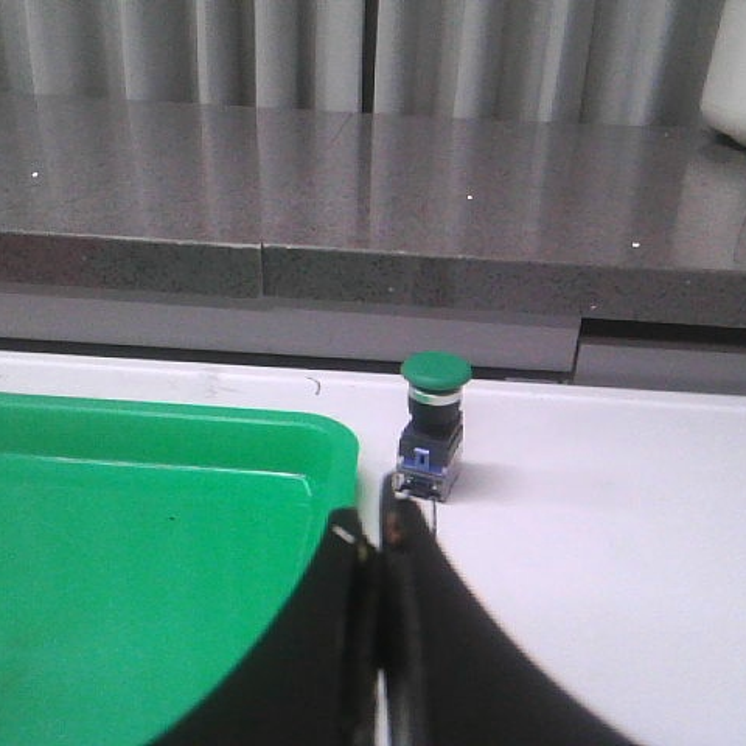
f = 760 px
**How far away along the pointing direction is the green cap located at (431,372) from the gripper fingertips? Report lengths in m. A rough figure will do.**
0.28 m

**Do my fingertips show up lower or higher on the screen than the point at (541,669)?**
Higher

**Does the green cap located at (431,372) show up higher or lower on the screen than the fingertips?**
Higher

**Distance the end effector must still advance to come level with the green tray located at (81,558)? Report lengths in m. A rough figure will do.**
0.21 m

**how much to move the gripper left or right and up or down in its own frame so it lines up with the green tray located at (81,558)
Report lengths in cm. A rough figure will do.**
14 cm left; 15 cm down

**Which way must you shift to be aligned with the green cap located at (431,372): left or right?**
Right

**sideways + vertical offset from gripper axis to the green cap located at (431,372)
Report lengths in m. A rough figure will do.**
0.03 m right; 0.08 m down

